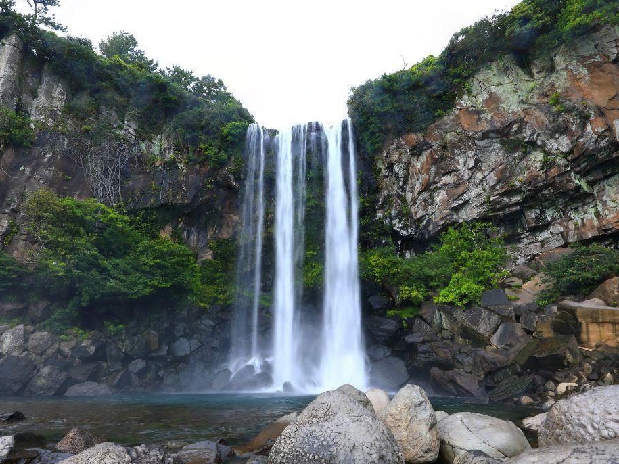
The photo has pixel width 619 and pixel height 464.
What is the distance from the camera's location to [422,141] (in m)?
22.0

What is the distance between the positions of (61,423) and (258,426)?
480 centimetres

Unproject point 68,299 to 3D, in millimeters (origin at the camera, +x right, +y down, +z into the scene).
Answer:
(-11605, 3245, 16879)

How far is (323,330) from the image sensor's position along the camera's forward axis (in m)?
20.5

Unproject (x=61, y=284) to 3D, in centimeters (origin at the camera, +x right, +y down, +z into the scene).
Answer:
(-1164, 246, 1642)

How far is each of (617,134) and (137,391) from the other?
81.5 ft

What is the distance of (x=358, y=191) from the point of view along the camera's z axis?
23.7m

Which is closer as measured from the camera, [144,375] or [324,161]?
[144,375]

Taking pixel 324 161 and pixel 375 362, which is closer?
pixel 375 362

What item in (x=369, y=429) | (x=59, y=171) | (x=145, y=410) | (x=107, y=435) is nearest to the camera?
(x=369, y=429)

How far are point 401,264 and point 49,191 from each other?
19056 millimetres

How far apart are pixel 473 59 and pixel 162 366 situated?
24.4m

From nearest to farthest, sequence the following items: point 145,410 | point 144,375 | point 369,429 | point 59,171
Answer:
point 369,429 < point 145,410 < point 144,375 < point 59,171

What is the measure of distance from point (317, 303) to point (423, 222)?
788cm

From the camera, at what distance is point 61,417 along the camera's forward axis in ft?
30.3

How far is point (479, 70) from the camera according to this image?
21.3 meters

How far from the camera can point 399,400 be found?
18.0 feet

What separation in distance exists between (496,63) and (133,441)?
24330 millimetres

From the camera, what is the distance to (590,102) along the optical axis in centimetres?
1758

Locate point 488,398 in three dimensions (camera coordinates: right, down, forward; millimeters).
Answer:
(6035, 5633, 12255)

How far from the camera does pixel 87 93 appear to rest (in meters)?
24.2

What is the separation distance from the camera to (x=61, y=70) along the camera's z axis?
23659mm

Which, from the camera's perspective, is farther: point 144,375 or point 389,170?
point 389,170
